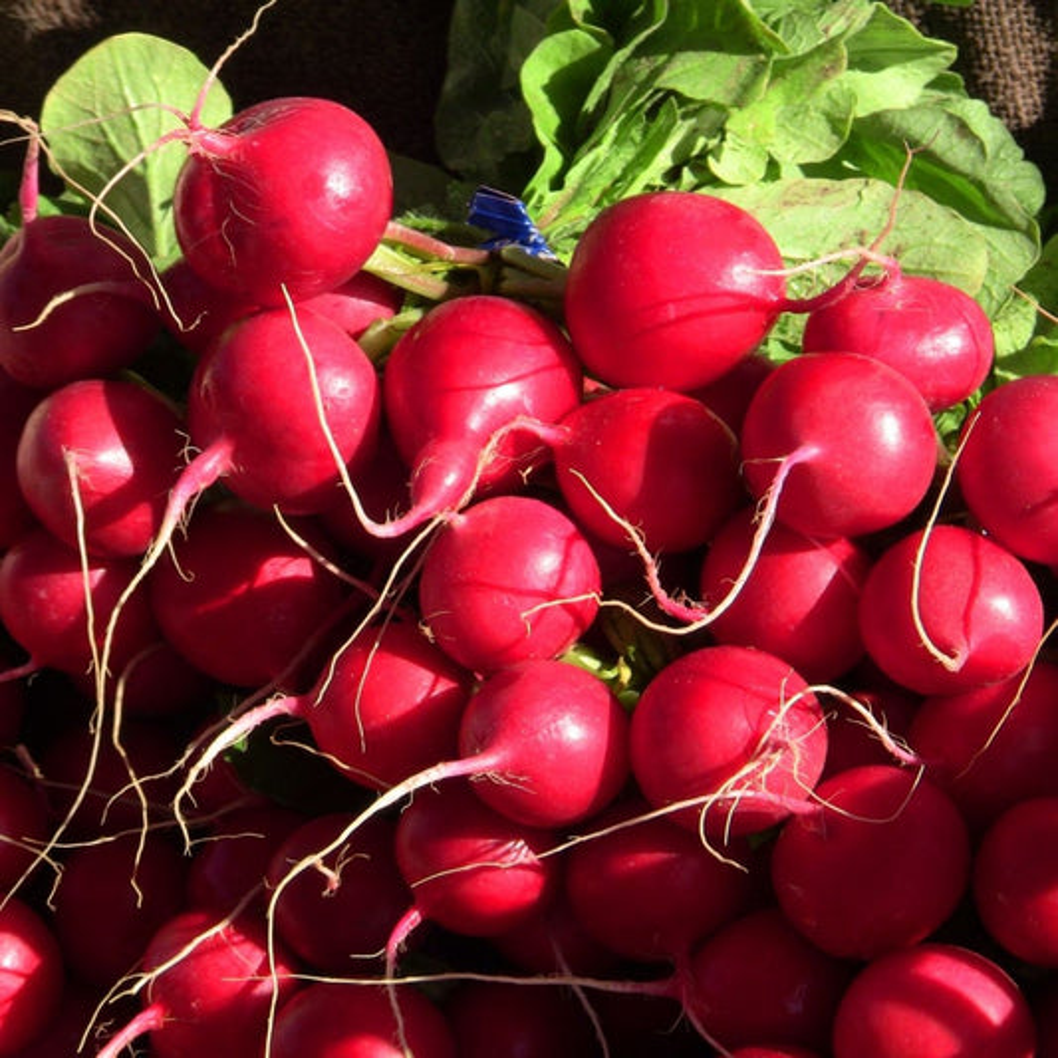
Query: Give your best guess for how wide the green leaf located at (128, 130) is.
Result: 3.6 centimeters
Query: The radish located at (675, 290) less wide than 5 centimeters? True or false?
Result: true
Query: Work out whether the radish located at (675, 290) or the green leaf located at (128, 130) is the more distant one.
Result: the green leaf
